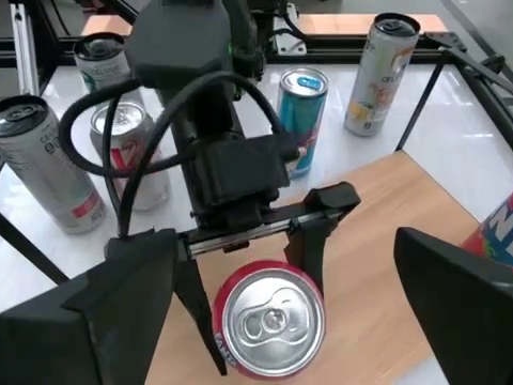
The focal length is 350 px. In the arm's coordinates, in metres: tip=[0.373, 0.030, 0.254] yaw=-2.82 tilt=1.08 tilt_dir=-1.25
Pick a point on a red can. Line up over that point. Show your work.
Red can: at (268, 314)
Going straight down, the gripper lands at: (276, 348)
Gap right in the picture ≈ -0.003 m
Gap up in the picture ≈ 0.016 m
Picture right, in the arm's axes = (cos(yaw), sin(yaw)) = (cos(-2.82), sin(-2.82)) = (-0.949, -0.316)
Picture up, in the arm's axes = (-sin(yaw), cos(yaw)) = (0.316, -0.949)
Move = gap right * picture right + gap up * picture up = -0.003 * (-0.949, -0.316) + 0.016 * (0.316, -0.949) = (0.008, -0.014) m
Target = tip + move = (0.373, 0.030) + (0.008, -0.014) = (0.381, 0.016) m
Length of the move = sqrt(0.008^2 + (-0.014)^2) = 0.016 m
Lined up before moving (within 0.02 m)? 0.016 < 0.02, so yes
